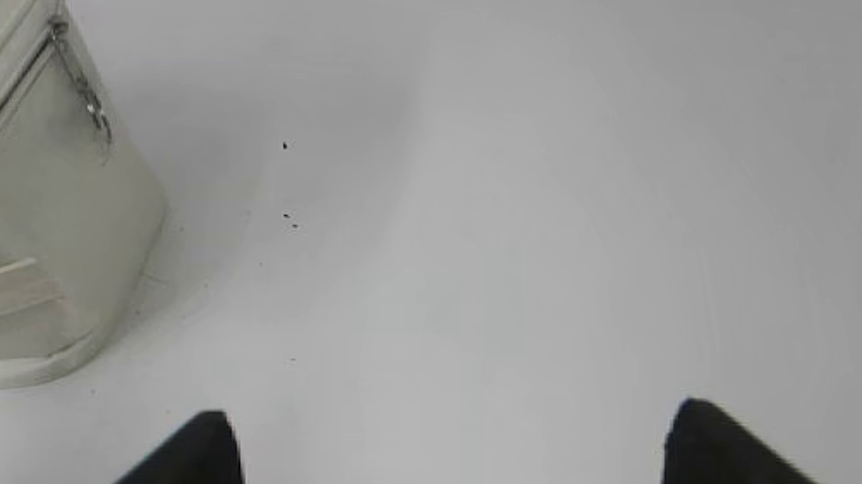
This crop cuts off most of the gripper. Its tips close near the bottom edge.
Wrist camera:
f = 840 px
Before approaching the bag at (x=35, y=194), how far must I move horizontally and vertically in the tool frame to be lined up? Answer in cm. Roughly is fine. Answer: 17 cm to the left / 3 cm down
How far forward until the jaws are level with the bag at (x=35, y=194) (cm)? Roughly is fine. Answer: 25 cm
